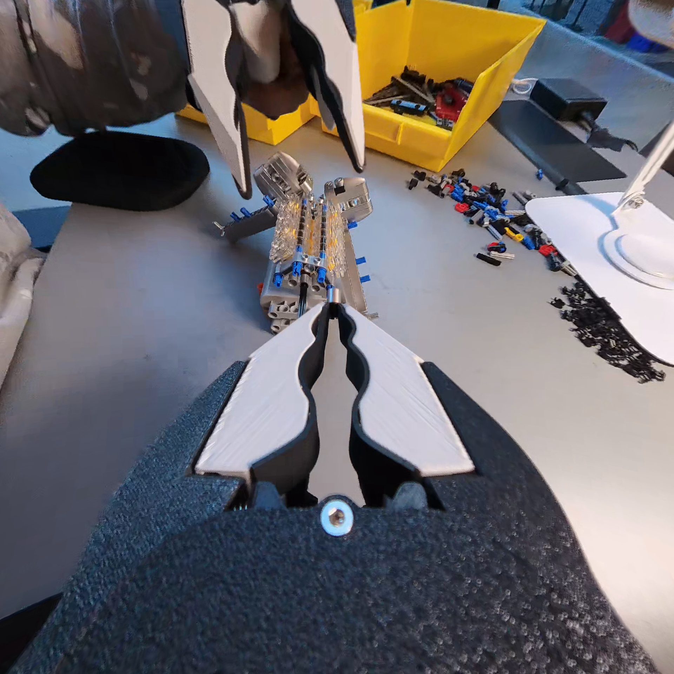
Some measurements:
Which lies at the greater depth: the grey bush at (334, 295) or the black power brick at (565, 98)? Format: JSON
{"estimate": "black power brick"}
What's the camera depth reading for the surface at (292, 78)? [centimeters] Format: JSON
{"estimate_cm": 21.1}
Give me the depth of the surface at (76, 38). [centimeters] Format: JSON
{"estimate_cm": 23.3}
